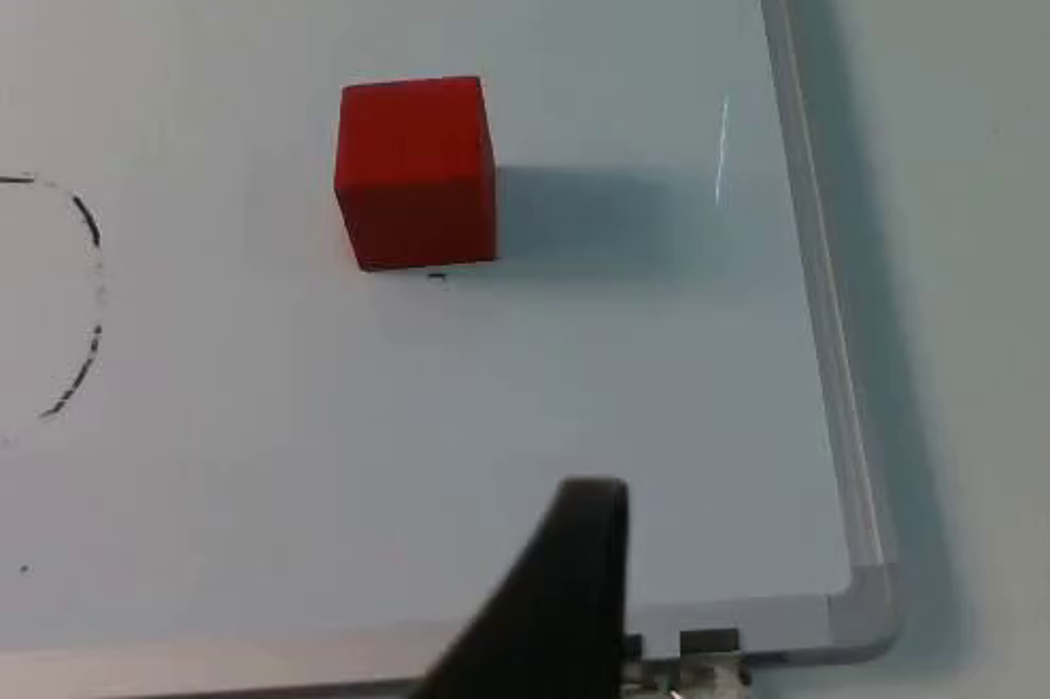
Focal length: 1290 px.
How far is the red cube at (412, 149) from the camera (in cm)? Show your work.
Actual size ≈ 6.8 cm
Endpoints: (407, 81), (421, 267)
Size in the image = sqrt((421 - 407)^2 + (267 - 81)^2) = 187 px
Depth = focal length * actual size / size in the image = 1290 * 6.8 / 187 = 46.9 cm
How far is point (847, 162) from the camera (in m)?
0.519
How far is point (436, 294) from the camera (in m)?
0.474
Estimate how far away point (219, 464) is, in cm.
43.1
